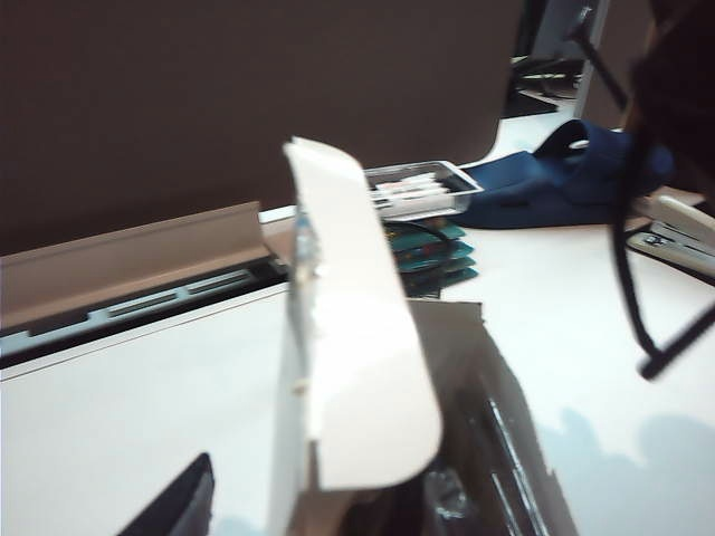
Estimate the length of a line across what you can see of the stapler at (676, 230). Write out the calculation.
Physical size ≈ 6.6 cm
Edge pixels: (666, 260), (686, 204)
Apparent size = √((686 − 666)² + (260 − 204)²) = 59 px
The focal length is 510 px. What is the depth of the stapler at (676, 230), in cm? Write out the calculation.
Depth = focal length × physical size ÷ apparent size = 510 × 6.6 ÷ 59 = 57.1 cm
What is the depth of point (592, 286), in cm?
55.1
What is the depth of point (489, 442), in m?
0.20
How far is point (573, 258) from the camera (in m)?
0.60
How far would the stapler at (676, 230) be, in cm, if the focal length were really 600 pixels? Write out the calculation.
Depth = focal length × physical size ÷ apparent size = 600 × 6.6 ÷ 59 = 67.1 cm
